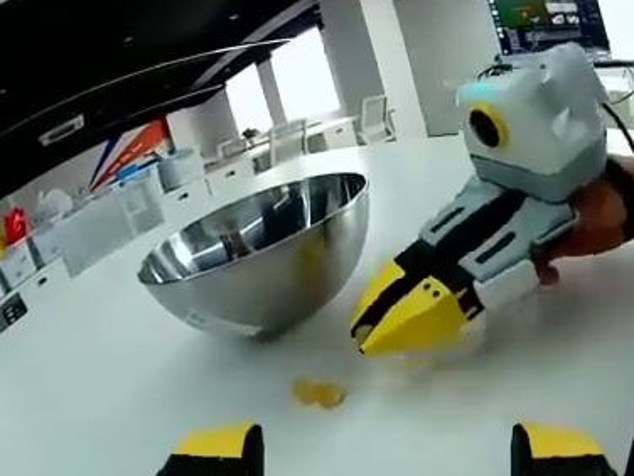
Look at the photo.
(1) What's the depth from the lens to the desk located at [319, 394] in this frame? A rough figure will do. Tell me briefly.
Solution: Maybe 20 cm.
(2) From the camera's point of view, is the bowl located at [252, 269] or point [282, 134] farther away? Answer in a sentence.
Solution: Point [282, 134], it's more distant.
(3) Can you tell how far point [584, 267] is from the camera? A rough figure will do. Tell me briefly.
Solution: Roughly 21 cm.
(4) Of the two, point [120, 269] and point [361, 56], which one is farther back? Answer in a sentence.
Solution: Point [361, 56] is deeper.
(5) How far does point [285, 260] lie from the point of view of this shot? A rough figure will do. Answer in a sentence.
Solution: That's 20 cm.
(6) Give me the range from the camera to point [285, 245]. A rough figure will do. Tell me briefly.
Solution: 20 cm from the camera.
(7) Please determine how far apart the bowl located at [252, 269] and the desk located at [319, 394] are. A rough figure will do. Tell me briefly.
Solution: Roughly 8 cm.
